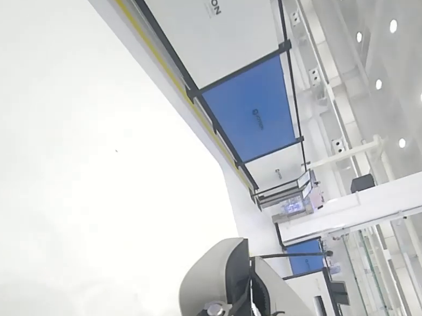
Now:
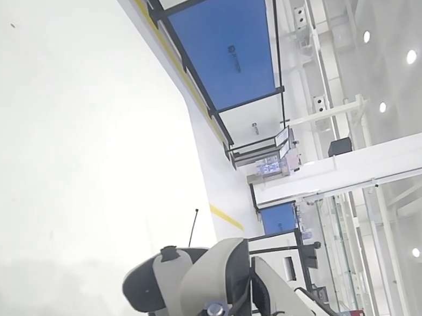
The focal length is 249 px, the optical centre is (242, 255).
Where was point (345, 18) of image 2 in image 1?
[356, 72]
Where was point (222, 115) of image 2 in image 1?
[247, 165]
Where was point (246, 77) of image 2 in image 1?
[268, 132]
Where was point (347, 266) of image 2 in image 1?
[382, 300]
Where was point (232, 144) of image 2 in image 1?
[257, 188]
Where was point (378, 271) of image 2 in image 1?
[421, 307]
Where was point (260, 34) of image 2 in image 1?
[279, 96]
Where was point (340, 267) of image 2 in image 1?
[374, 302]
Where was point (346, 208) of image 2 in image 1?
[375, 241]
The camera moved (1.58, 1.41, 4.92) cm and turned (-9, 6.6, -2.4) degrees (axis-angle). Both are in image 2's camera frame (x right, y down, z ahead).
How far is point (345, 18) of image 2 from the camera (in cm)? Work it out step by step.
In image 1: (356, 72)
Lens distortion: too large to triangulate
Depth by eye: about 368.0 cm
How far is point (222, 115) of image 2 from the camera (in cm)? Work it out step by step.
In image 1: (247, 165)
Lens distortion: small
With the camera's turn undone = (247, 165) rotated by (9, -6.6, 2.4) degrees = (222, 117)
Parallax in y = 117 - 115 = 2 px, too small to triangulate
Depth by eye: about 311.8 cm
